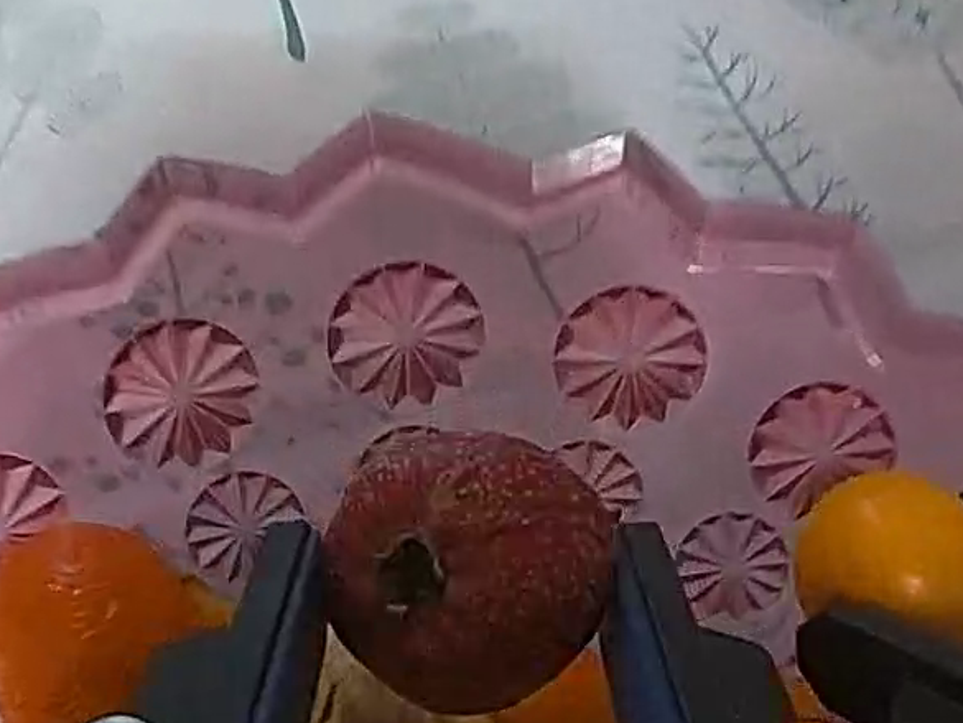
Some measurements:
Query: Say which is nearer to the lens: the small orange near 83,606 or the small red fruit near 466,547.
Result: The small red fruit
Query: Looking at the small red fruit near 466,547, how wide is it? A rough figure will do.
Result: 3 centimeters
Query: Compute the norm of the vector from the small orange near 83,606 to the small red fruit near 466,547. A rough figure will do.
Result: 7 centimeters
